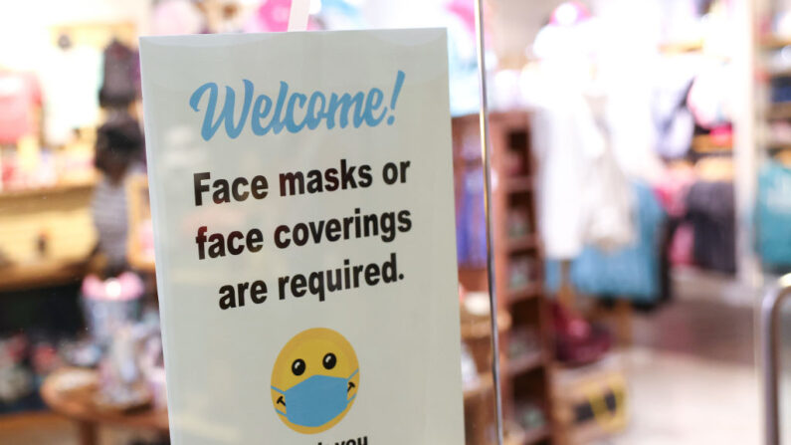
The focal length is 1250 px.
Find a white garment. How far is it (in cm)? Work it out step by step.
Position in the image: (563, 172)
Endpoints: (561, 258), (567, 95)
Span in pixels = √((567 - 561)² + (258 - 95)²) = 163 px
Actual span ≈ 60.0 cm
Depth = focal length × actual span / span in pixels = 1250 × 60.0 / 163 = 460.1 cm
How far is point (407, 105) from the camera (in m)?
1.627
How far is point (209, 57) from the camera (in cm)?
147.5
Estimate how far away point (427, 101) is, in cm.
164.4
